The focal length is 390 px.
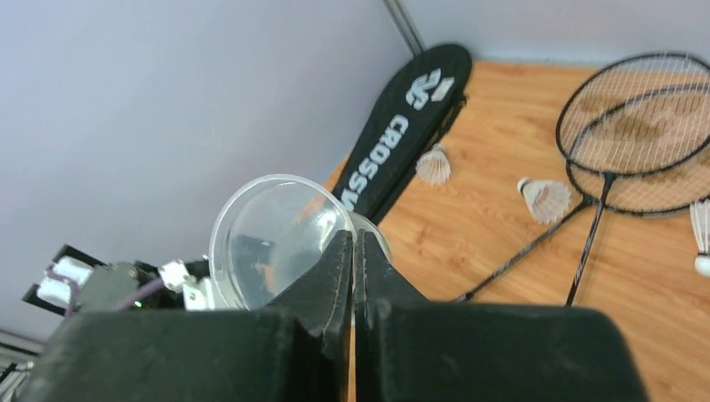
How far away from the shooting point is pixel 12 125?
0.595 metres

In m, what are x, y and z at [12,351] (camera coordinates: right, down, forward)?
(-0.598, 0.263, 0.681)

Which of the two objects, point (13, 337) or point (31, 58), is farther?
point (13, 337)

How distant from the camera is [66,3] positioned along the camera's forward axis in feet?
1.925

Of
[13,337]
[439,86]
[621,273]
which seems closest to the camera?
[621,273]

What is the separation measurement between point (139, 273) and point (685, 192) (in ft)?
2.072

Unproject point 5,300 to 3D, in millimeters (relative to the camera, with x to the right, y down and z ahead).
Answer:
(-595, 169, 663)

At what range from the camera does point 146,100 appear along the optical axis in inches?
27.32

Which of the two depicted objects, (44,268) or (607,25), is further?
(44,268)

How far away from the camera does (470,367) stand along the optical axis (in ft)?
0.102

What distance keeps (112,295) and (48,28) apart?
0.496 m

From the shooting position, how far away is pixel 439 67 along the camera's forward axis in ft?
3.026

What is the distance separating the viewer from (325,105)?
91.7cm

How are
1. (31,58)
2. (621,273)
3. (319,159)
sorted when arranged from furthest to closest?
(319,159) > (31,58) > (621,273)

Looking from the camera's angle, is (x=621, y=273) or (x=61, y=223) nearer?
(x=621, y=273)

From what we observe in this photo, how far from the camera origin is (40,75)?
596mm

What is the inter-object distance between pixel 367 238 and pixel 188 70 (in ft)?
2.335

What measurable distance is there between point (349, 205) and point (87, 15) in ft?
1.810

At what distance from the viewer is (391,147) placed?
0.860 metres

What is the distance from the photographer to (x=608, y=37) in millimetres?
653

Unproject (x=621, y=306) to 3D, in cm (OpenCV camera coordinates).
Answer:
(31.7, 12.6, 46.5)

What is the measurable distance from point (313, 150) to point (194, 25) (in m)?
0.364

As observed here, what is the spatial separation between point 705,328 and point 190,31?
33.60 inches
